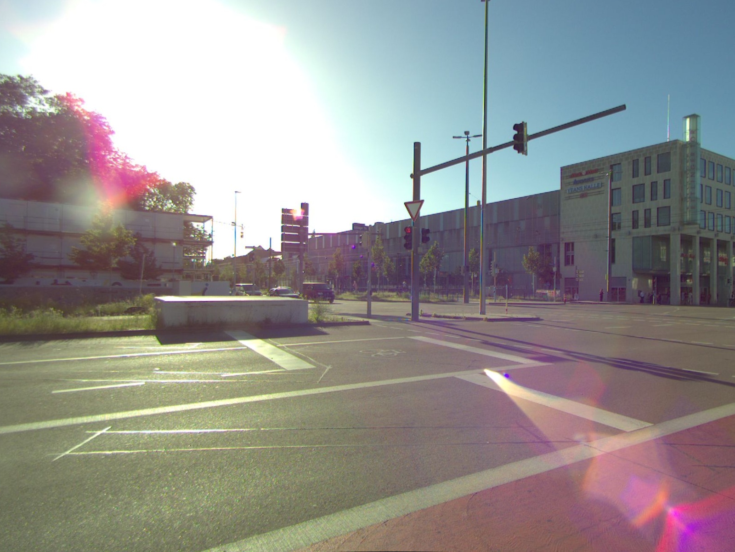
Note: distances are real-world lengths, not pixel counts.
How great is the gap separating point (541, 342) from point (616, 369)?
3076 mm

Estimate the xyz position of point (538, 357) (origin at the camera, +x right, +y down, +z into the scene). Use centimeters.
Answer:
(327, 149, 844)

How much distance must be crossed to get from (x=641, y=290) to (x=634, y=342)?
2506 inches

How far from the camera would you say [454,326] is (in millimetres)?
13331

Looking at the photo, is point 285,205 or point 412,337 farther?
point 285,205

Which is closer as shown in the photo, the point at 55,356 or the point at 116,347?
the point at 55,356

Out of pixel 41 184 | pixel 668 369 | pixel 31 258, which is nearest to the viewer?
pixel 668 369

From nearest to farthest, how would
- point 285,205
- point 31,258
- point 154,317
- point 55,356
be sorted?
point 55,356
point 154,317
point 285,205
point 31,258

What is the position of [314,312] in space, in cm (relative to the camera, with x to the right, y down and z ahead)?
(-161, 107, 1406)

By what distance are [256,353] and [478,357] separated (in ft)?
13.4

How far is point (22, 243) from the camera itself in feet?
126

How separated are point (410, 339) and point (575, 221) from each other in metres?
68.1

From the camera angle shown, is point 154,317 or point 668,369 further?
point 154,317

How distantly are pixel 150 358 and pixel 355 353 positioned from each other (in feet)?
11.4

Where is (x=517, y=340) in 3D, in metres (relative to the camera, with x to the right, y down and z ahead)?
(3.56, 1.47, 10.50)

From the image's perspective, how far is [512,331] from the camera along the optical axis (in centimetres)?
1226

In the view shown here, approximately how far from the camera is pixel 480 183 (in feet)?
64.3

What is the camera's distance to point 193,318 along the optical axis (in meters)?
12.2

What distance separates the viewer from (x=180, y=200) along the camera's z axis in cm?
6552

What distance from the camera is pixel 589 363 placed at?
7824mm

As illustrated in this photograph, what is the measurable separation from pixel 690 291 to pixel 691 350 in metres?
63.5

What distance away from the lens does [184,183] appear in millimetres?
67827

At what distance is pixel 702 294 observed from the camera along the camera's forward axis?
208 ft
